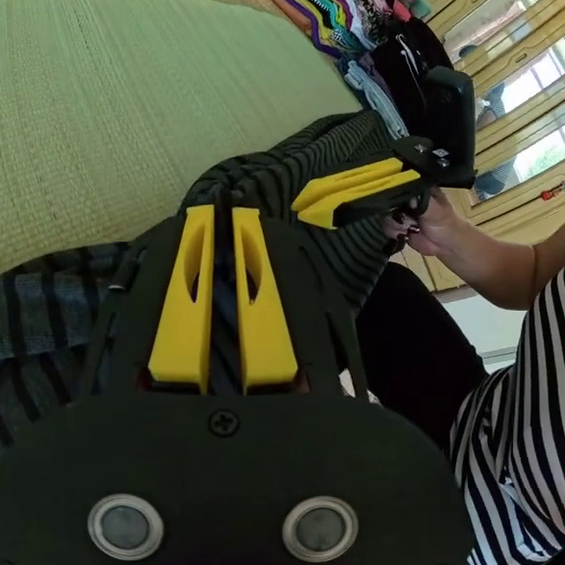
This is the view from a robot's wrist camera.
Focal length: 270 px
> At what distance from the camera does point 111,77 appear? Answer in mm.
245 mm
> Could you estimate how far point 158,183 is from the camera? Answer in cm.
28 cm
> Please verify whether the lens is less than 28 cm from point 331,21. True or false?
false
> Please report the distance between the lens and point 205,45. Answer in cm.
37 cm
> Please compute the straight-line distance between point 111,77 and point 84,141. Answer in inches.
5 in
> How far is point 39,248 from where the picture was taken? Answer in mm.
188 mm
